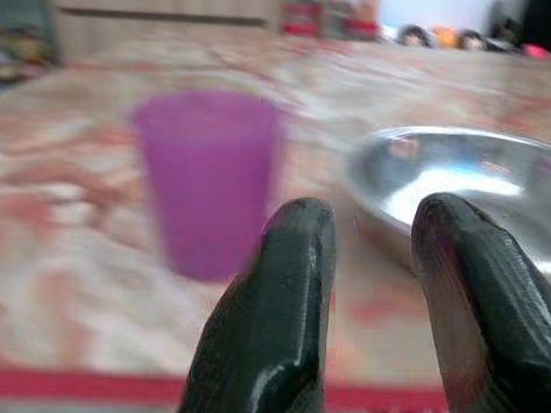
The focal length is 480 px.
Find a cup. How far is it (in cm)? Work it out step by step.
Location: (204, 186)
Edges: (149, 186), (270, 186)
Size in the image = 270 - 149 = 121 px
Actual size ≈ 5.5 cm
Distance from the camera = focal length × actual size / size in the image = 480 × 5.5 / 121 = 21.8 cm
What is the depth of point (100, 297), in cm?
22.8
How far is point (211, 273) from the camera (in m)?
0.240
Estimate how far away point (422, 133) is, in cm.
32.6
